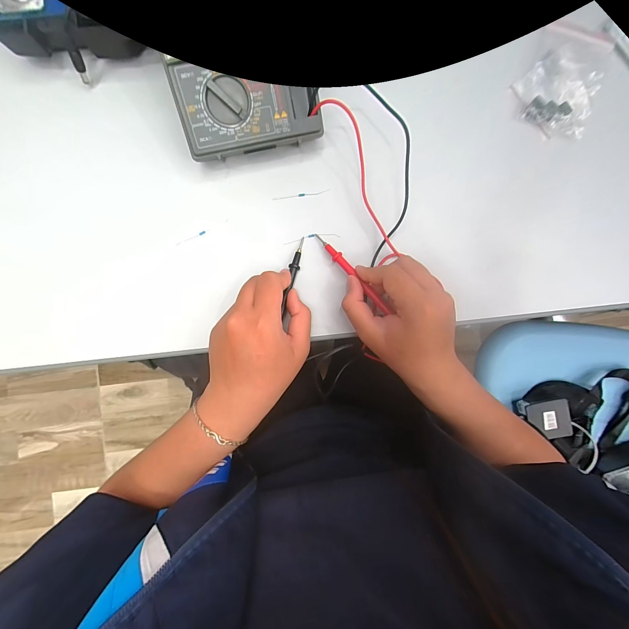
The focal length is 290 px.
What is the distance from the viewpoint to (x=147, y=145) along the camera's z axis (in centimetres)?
28.7

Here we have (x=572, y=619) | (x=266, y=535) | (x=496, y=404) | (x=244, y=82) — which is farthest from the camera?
(x=496, y=404)

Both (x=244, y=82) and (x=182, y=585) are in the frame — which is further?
(x=244, y=82)

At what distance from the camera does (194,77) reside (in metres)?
0.24

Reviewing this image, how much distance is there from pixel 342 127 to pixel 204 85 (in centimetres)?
12.9

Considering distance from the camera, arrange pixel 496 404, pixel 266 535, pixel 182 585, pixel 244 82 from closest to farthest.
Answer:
1. pixel 182 585
2. pixel 266 535
3. pixel 244 82
4. pixel 496 404

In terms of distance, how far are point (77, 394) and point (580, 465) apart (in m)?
1.25

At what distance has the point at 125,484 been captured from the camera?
0.26m

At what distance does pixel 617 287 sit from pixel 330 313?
0.35m

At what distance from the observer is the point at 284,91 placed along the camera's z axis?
247 mm

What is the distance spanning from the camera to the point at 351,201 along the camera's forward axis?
29.2 centimetres

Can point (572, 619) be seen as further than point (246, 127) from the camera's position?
No

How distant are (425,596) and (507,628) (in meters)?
0.04

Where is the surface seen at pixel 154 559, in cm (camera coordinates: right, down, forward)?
(-9.3, 14.3, 16.9)

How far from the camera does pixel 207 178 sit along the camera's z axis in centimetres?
28.9

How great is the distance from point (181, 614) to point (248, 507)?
69 millimetres

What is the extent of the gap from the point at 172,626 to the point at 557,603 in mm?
177

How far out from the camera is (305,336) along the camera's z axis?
10.30 inches

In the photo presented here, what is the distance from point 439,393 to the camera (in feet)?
0.83

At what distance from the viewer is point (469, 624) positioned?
143 mm

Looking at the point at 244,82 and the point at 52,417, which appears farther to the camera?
the point at 52,417

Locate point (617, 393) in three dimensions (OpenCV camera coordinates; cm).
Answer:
(55.8, 14.4, 53.5)

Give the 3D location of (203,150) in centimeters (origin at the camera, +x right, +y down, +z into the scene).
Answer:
(-9.9, -14.6, 25.9)
